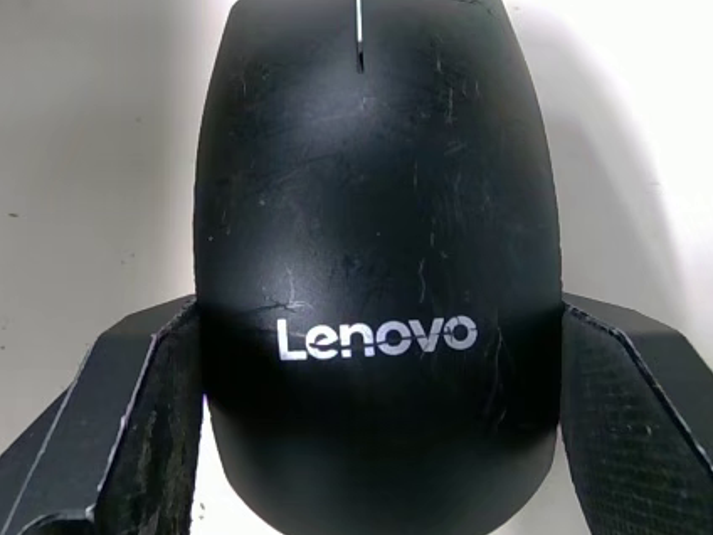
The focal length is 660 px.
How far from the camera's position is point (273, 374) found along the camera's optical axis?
0.084 m

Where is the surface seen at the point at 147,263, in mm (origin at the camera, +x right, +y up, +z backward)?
(-49, 1, -152)

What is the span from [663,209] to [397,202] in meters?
0.095

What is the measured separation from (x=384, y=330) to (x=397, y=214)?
0.050 ft

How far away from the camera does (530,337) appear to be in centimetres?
8.8

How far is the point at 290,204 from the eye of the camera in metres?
0.088

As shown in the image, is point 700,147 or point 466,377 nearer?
point 466,377

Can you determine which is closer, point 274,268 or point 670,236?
point 274,268

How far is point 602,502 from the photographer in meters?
0.080

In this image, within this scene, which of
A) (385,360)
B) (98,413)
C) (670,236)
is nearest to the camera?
(98,413)

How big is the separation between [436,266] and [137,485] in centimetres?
4.4

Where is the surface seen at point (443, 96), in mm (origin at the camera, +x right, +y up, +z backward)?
(12, 24, -95)

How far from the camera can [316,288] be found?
0.277 feet

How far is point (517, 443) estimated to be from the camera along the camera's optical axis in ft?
0.291

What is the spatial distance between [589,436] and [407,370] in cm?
2.4

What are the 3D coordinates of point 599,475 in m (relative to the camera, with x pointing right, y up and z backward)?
(0.029, -0.025, -0.081)

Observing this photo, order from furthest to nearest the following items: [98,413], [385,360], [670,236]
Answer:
1. [670,236]
2. [385,360]
3. [98,413]

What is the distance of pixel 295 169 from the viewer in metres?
0.090

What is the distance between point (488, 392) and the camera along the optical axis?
0.278 feet

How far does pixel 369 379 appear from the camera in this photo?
3.24 inches

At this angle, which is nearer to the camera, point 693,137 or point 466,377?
point 466,377

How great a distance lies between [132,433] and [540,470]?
6.0 centimetres
